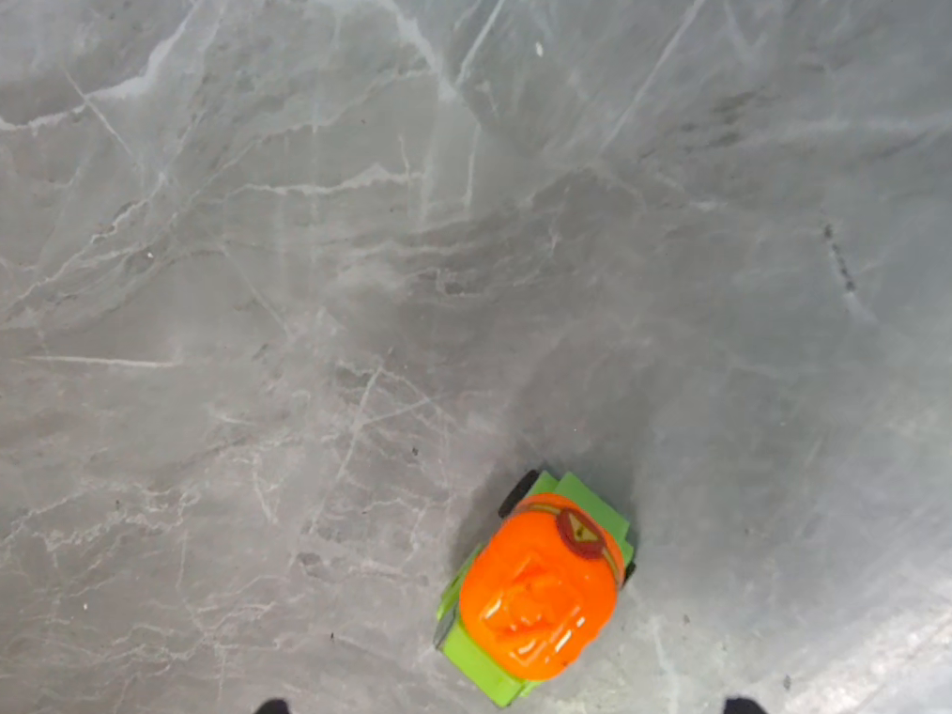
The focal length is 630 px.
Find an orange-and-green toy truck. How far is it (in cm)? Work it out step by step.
Location: (531, 594)
Opposite edges: (477, 550), (598, 633)
Apparent size = sqrt((598 - 477)**2 + (633 - 550)**2) = 147 px
True size ~ 2.7 cm
Depth = focal length * true size / apparent size = 630 * 2.7 / 147 = 11.6 cm
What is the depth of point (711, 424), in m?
0.136
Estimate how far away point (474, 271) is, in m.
0.153
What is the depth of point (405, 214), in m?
0.158
